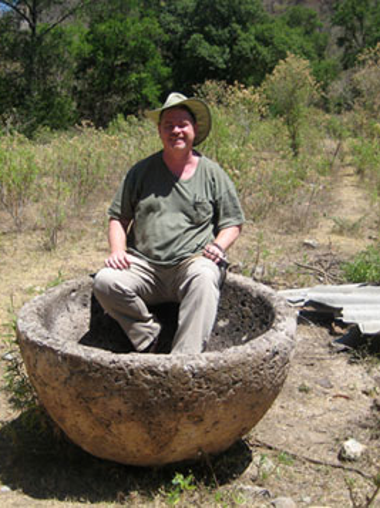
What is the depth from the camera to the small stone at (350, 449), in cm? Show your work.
Opposite edges: (338, 449), (366, 449)
Physical size parallel to the image plane ≈ 13.5 cm
Apparent size = 366 − 338 = 28 px
Focal length ≈ 610 px
Distance from the camera = focal length × physical size / apparent size = 610 × 13.5 / 28 = 294.1 cm
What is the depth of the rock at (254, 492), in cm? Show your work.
Opposite edges: (235, 488), (271, 493)
Physical size parallel to the image plane ≈ 15.9 cm
Apparent size = √((271 − 235)² + (493 − 488)²) = 36 px
Distance from the camera = focal length × physical size / apparent size = 610 × 15.9 / 36 = 269.4 cm
